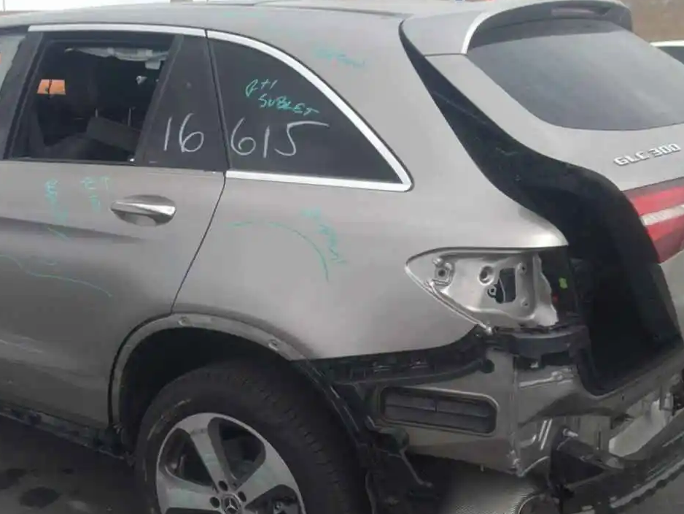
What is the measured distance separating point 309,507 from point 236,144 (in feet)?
3.54

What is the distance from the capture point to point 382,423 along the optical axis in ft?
8.72

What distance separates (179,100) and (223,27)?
0.26 meters

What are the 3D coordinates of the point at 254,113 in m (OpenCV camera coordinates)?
(-0.26, -0.42, 3.05)

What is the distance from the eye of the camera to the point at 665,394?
128 inches

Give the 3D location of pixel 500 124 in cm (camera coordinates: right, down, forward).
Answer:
(41, -34, 273)

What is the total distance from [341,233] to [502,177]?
0.44m

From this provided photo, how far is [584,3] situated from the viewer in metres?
3.54

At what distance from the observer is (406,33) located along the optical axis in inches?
116

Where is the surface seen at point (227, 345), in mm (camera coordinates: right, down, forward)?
(-343, 265, 3044)

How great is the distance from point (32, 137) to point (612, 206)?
2.00 m

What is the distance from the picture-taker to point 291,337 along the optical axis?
2.72 metres

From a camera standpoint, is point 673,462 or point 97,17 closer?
point 673,462

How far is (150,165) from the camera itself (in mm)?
3187

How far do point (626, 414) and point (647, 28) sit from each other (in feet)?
56.5

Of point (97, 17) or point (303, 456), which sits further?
point (97, 17)

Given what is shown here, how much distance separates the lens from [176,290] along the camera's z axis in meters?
2.96

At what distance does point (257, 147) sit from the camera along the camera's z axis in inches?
118

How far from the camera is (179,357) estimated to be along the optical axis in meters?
3.22

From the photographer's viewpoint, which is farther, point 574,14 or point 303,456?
point 574,14

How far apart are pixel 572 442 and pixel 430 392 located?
0.41 m
